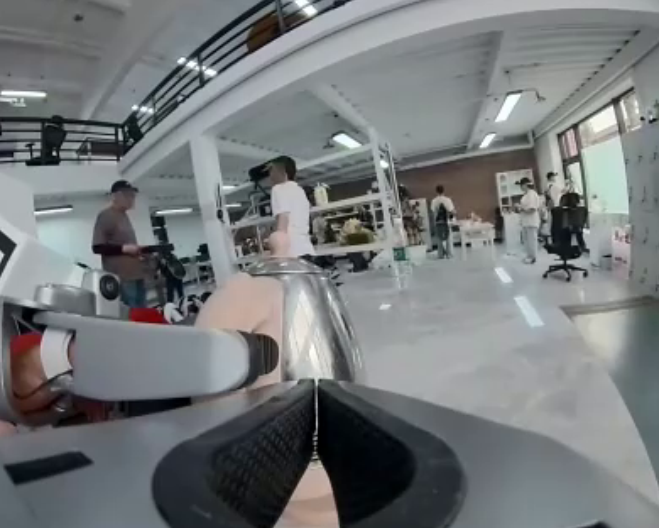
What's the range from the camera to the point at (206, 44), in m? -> The depth is 2.457 metres.
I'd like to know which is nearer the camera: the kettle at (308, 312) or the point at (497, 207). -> Closer: the kettle at (308, 312)
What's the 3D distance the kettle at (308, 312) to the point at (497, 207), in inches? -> 230.1 inches
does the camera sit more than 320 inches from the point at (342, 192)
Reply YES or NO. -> NO.
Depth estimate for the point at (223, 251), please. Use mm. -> That's 2878 millimetres.
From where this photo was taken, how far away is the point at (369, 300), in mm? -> Roughly 884 millimetres from the viewpoint.
